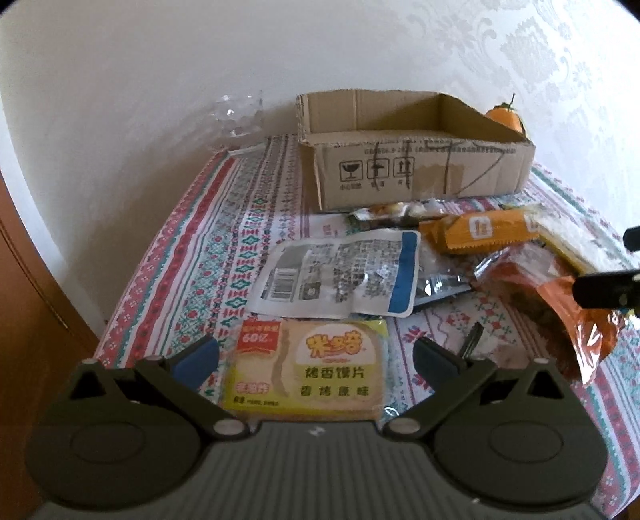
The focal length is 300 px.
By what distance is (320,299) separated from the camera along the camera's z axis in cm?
19.4

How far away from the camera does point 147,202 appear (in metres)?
0.54

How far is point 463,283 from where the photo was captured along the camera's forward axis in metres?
0.18

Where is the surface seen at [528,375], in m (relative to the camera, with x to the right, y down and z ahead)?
(0.065, 0.033, 0.070)

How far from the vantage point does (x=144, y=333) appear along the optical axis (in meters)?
0.19

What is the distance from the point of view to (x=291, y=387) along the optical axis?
0.13m

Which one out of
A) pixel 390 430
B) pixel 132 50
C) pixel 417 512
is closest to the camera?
pixel 417 512

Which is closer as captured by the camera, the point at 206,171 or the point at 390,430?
the point at 390,430

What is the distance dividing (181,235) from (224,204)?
0.06 metres

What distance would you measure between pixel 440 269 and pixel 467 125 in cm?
31.4

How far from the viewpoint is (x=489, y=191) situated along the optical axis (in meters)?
0.27

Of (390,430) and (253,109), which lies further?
(253,109)

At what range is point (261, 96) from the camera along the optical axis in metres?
0.40

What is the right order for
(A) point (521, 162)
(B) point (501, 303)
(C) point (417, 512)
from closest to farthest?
1. (C) point (417, 512)
2. (B) point (501, 303)
3. (A) point (521, 162)

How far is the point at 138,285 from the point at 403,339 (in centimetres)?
21.8

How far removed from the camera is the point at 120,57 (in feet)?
1.11

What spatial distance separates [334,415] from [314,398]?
1.2cm

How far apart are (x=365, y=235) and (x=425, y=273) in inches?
2.13

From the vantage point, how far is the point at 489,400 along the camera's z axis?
0.252 ft

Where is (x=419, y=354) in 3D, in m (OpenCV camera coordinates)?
(0.046, 0.039, 0.125)

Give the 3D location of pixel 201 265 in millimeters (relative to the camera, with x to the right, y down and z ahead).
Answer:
(-98, -2, 240)

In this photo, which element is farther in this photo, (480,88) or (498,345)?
(480,88)

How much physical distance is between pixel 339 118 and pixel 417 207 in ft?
0.92
